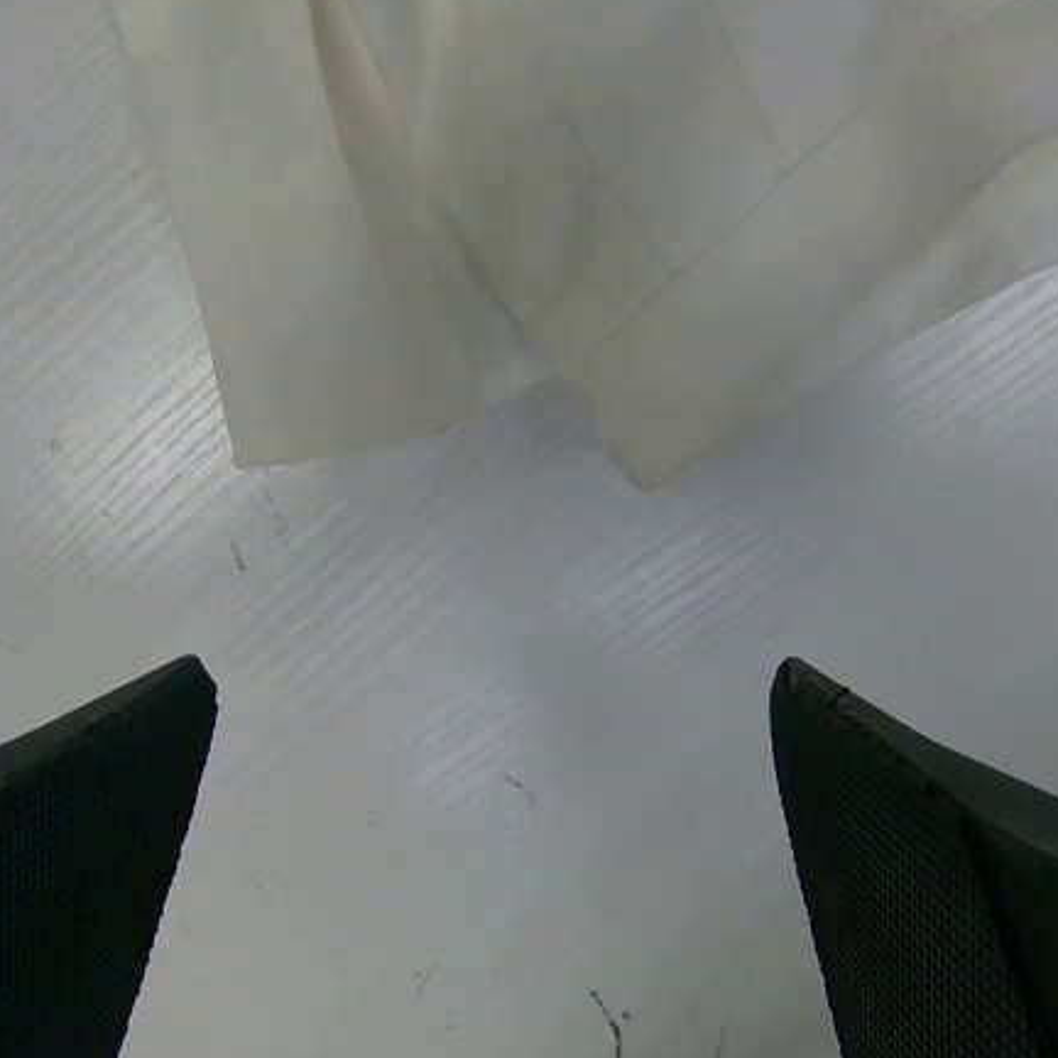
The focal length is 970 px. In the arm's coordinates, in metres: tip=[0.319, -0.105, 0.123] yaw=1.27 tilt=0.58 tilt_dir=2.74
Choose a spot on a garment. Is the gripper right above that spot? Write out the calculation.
Garment: pixel (679, 189)
Where the gripper would land: (476, 503)
Gap right in the image ≈ 0.050 m
Gap up in the image ≈ 0.078 m
Image right, in the arm's axes = (cos(yaw), sin(yaw)) = (cos(1.27), sin(1.27)) = (0.296, 0.955)
Image up, in the arm's axes = (-sin(yaw), cos(yaw)) = (-0.955, 0.296)
Move = gap right · image right + gap up · image up = 0.050 · (0.296, 0.955) + 0.078 · (-0.955, 0.296) = (-0.060, 0.071) m
Goal = tip + move = (0.319, -0.105) + (-0.060, 0.071) = (0.259, -0.034) m
Distance to move = √((-0.060)² + 0.071²) = 0.093 m
Lined up (within 0.02 m)? 0.093 ≥ 0.02, so no
